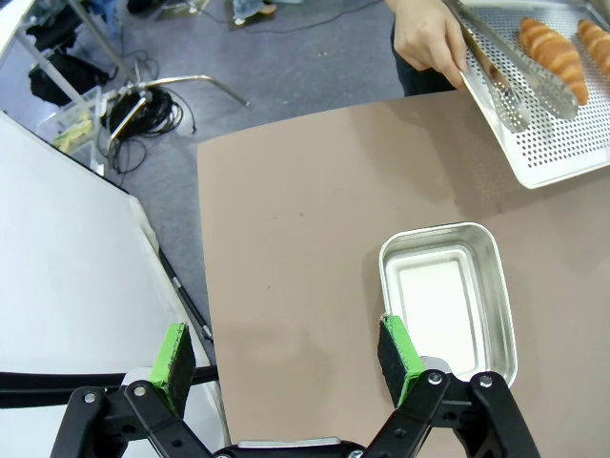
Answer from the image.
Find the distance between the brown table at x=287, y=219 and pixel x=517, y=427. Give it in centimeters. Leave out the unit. 36.0
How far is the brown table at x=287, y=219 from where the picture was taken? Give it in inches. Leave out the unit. 16.3
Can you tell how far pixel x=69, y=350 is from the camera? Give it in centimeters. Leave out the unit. 64.1
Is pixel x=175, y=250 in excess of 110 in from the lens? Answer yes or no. No
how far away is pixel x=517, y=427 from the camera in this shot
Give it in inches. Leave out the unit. 2.7
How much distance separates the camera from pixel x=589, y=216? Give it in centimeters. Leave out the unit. 36.5
